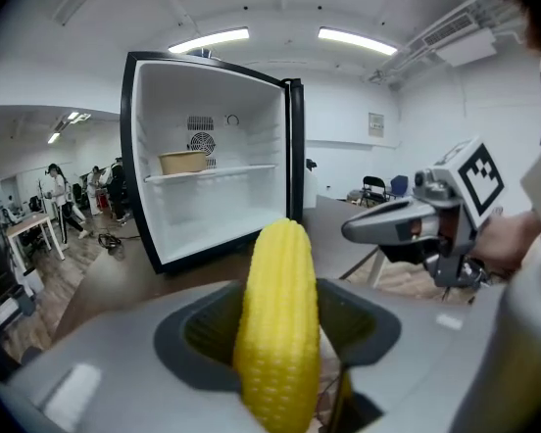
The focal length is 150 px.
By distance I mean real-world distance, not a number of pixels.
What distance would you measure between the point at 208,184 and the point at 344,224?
0.495 m

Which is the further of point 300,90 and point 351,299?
point 300,90

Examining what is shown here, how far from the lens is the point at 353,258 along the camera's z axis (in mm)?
373

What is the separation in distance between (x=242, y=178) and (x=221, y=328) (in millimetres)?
578

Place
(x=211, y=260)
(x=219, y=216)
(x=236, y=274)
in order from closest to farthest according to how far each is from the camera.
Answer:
1. (x=236, y=274)
2. (x=211, y=260)
3. (x=219, y=216)

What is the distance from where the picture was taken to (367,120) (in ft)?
9.346

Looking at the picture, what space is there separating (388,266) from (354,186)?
2.745 meters

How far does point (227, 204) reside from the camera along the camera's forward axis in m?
0.593

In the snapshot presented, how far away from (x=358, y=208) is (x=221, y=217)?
69.0 centimetres

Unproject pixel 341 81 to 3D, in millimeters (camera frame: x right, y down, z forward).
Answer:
(1714, -3265, 2553)

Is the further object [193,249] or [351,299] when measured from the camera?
[193,249]

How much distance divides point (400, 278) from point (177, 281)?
1785 millimetres

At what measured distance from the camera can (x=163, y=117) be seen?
0.353 m

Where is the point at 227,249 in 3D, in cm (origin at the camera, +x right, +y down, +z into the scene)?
(-11.8, 9.2, 40.1)

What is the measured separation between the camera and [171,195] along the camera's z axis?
0.450 meters

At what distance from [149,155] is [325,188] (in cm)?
376.2

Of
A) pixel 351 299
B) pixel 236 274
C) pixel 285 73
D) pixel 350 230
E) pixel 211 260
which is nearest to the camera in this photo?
pixel 351 299

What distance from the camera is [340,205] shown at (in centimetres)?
78.6

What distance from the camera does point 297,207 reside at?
492 mm

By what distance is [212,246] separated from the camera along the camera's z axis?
37.1 cm

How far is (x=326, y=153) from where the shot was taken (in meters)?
3.289

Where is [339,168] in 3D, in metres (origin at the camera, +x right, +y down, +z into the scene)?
(1.744, -1.192, 3.398)

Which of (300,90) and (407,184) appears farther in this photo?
(407,184)
